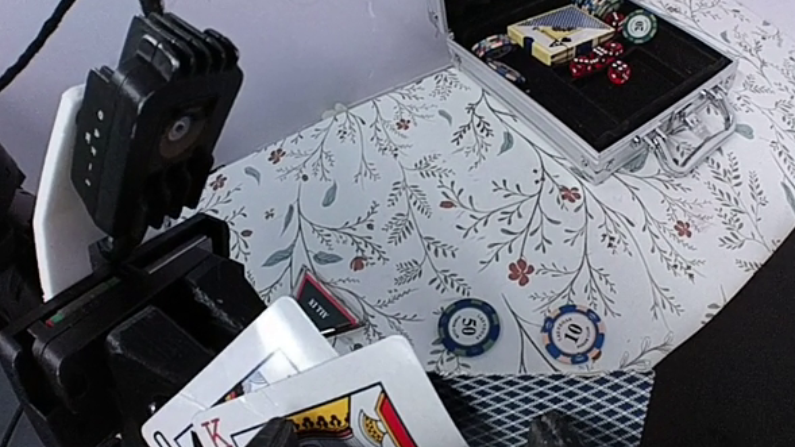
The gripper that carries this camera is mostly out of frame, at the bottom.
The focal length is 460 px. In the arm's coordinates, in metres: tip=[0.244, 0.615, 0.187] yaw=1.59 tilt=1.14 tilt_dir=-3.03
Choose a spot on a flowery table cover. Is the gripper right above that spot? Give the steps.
Flowery table cover: pixel (421, 199)
Going straight down, the gripper lands at: (412, 437)
Offset right in the picture ~ -0.023 m
Offset up in the picture ~ 0.210 m
Picture right, in the arm's axes = (cos(yaw), sin(yaw)) = (cos(1.59), sin(1.59)) = (-0.019, 1.000)
Picture up, in the arm's axes = (-sin(yaw), cos(yaw)) = (-1.000, -0.019)
Move = offset right * picture right + offset up * picture up = -0.023 * (-0.019, 1.000) + 0.210 * (-1.000, -0.019) = (-0.210, -0.027) m
Target = tip + move = (0.244, 0.615) + (-0.210, -0.027) = (0.034, 0.588) m
Distance to move = sqrt((-0.210)**2 + (-0.027)**2) = 0.212 m
Lined up (within 0.02 m)? 0.212 >= 0.02, so no
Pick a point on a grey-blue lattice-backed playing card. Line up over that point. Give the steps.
Grey-blue lattice-backed playing card: pixel (493, 408)
Going straight down, the gripper lands at: (412, 437)
Offset right in the picture ~ 0.018 m
Offset up in the picture ~ 0.005 m
Picture right, in the arm's axes = (cos(yaw), sin(yaw)) = (cos(1.59), sin(1.59)) = (-0.019, 1.000)
Picture up, in the arm's axes = (-sin(yaw), cos(yaw)) = (-1.000, -0.019)
Move = offset right * picture right + offset up * picture up = 0.018 * (-0.019, 1.000) + 0.005 * (-1.000, -0.019) = (-0.005, 0.018) m
Target = tip + move = (0.244, 0.615) + (-0.005, 0.018) = (0.239, 0.633) m
Distance to move = sqrt((-0.005)**2 + 0.018**2) = 0.019 m
Already lined up (within 0.02 m)? 0.019 < 0.02, so yes
